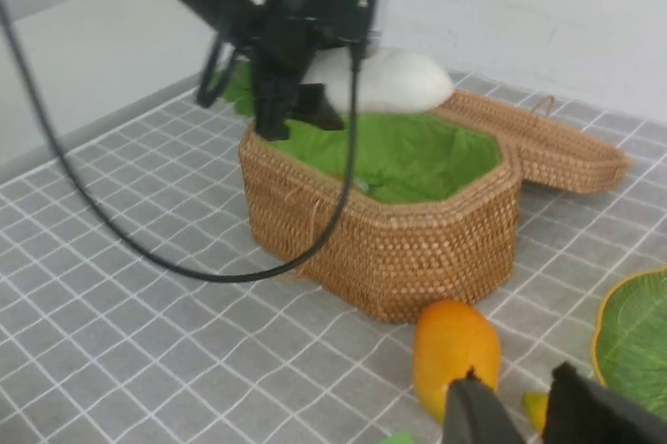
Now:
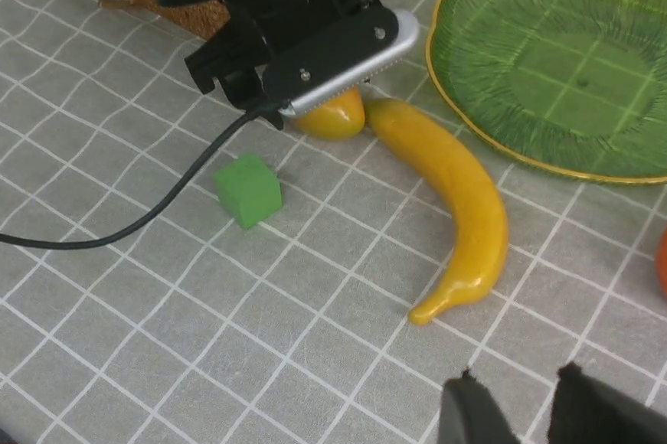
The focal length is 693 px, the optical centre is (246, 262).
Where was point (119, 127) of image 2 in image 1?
[273, 386]
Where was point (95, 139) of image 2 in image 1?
[249, 395]
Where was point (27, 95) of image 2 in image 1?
[194, 347]
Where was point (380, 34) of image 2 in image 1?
moved
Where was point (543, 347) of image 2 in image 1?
out of view
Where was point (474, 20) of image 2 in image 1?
[641, 323]
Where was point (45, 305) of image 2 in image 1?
out of view
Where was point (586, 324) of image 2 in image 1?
out of view
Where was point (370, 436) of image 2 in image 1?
out of view
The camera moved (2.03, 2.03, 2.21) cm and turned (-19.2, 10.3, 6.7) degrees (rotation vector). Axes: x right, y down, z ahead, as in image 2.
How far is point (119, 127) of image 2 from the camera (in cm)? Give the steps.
In image 1: (273, 386)
Lens distortion: small
With the camera's turn undone = (273, 386) rotated by (19.2, -10.3, -6.7) degrees = (148, 155)
Shift in x = 148 − 119 = 29 px
Pixels from centre = 148 − 246 = -98 px
Depth = (focal length × move right − pixels from centre × move ahead) / shift = (693 × 2.03 − (-98) × 2.21) / 29 = (1406.79 − (-216.58)) / 29 = 1623.37 / 29 = 56.0 cm
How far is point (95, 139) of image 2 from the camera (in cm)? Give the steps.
In image 1: (249, 395)
Lens distortion: small
With the camera's turn undone = (249, 395) rotated by (19.2, -10.3, -6.7) degrees = (125, 167)
Shift in x = 125 − 95 = 30 px
Pixels from centre = 125 − 246 = -121 px
Depth = (focal length × move right − pixels from centre × move ahead) / shift = (693 × 2.03 − (-121) × 2.21) / 30 = (1406.79 − (-267.41)) / 30 = 1674.2 / 30 = 55.8 cm
